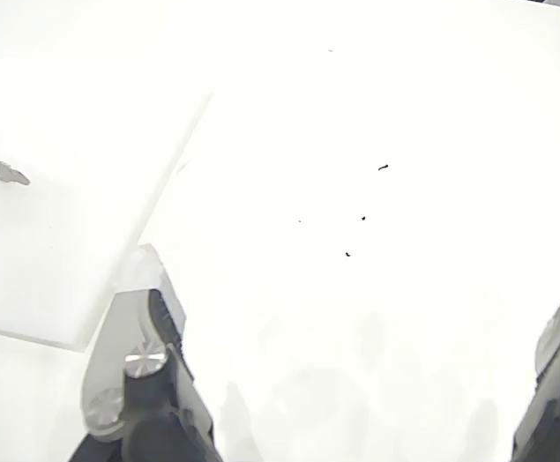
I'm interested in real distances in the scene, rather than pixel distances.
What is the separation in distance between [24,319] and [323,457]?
161 mm

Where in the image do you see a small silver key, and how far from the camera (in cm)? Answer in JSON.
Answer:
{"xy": [13, 173], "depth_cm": 27.1}

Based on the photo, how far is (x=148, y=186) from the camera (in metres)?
0.27

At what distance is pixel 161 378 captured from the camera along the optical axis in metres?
0.09

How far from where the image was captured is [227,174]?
27.2cm

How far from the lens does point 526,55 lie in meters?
0.34

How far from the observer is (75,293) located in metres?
0.23

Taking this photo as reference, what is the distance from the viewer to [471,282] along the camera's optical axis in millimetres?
229

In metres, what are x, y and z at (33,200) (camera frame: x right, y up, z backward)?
(-0.142, 0.019, -0.264)

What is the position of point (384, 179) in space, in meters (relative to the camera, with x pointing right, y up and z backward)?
(0.070, 0.035, -0.269)

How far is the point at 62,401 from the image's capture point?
8.05 inches

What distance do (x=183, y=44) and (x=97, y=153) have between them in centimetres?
12.3

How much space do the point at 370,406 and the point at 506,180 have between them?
0.18 m

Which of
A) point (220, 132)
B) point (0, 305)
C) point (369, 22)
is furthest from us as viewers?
point (369, 22)

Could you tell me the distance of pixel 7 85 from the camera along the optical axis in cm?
31.8

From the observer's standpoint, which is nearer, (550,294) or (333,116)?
(550,294)

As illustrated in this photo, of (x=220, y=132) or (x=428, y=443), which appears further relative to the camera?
(x=220, y=132)

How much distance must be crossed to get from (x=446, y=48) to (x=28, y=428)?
38.6 cm
